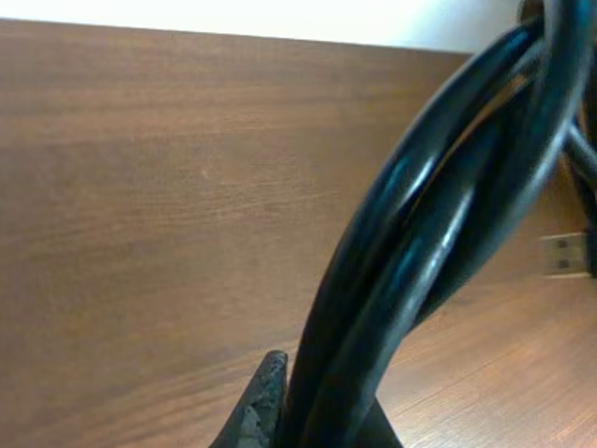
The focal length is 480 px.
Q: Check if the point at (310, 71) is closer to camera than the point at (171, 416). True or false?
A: False.
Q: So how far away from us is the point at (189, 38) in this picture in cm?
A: Approx. 57.2 cm.
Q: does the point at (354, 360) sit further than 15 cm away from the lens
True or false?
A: False.
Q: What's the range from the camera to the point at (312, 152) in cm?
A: Approx. 58.5 cm.
